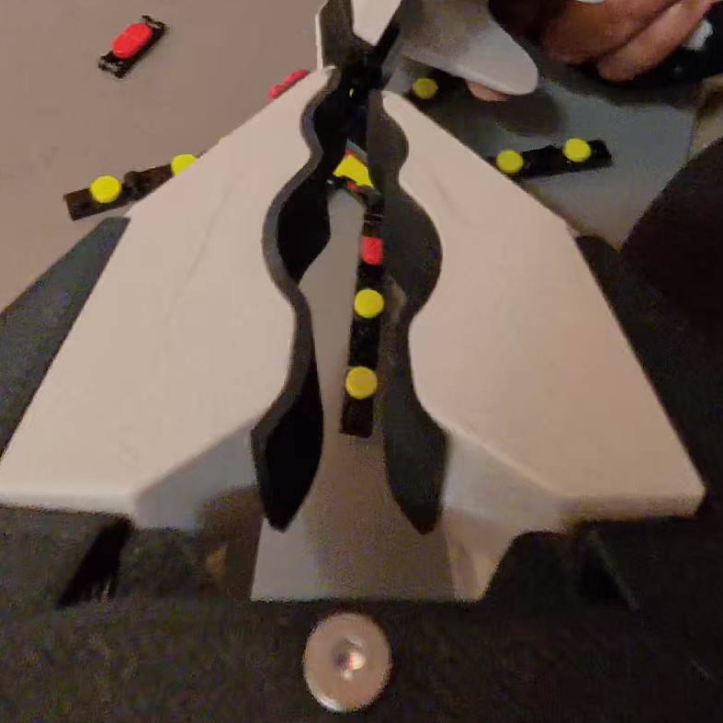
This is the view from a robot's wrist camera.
Seen from the camera, the surface at <28, 108> lies at a depth of 22.5 cm.
Measured from the camera, the surface at <670, 111> is 28.2 cm away.
When the surface at <476, 20> and the surface at <56, 54> are compared by camera distance, the farther is the surface at <56, 54>.
The distance from the camera to the surface at <499, 5> is 22.1 cm.
The thin black Lego strip near <363, 325> is at a depth of 21.3 cm.
Seen from the camera, the surface at <147, 240> lies at a depth of 9.2 cm.
The estimated depth of the surface at <26, 350> from the camera is 8.0 cm.
